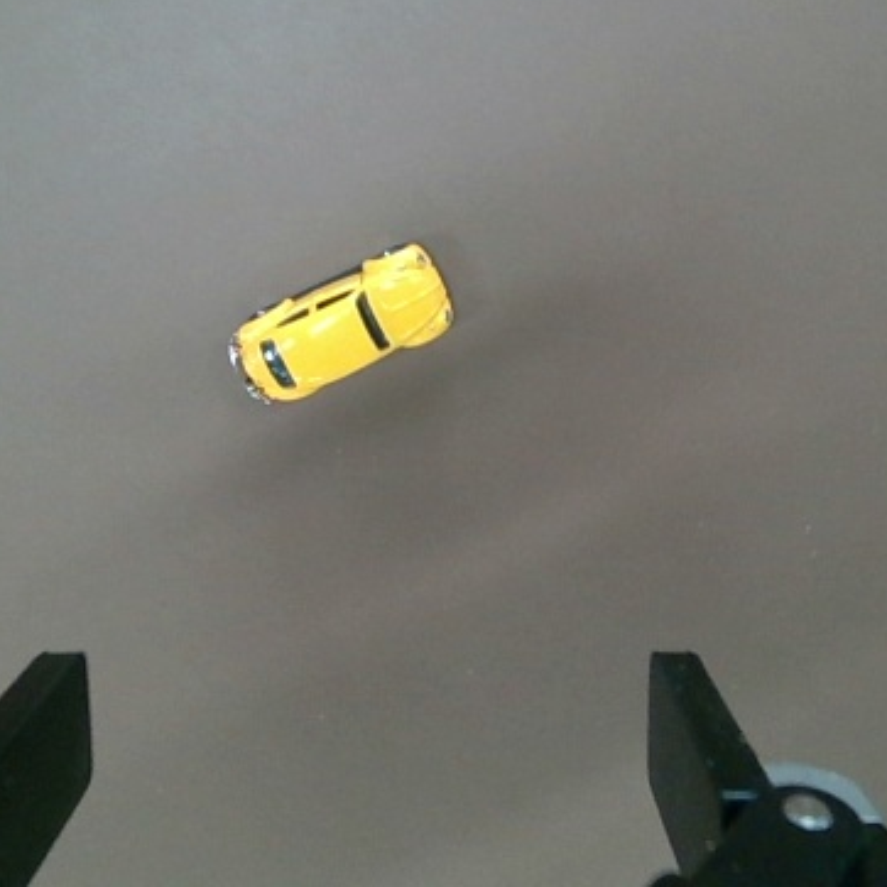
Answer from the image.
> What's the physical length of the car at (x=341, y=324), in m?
0.110
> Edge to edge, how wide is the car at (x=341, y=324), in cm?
4.4
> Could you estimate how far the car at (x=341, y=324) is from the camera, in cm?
44.3
